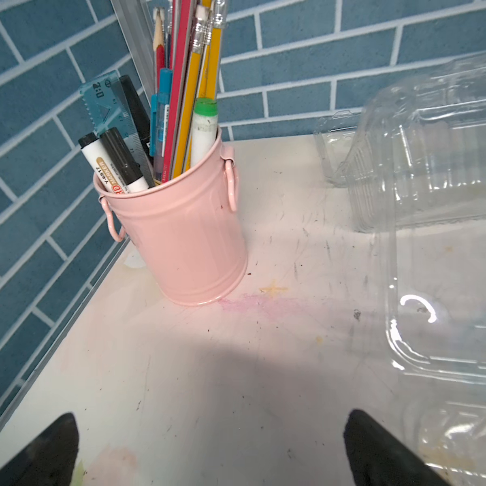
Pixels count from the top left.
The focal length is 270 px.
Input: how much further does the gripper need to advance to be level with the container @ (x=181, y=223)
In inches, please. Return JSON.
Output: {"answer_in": 4.5}
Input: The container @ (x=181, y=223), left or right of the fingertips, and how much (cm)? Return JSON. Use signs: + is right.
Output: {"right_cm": -2.1}
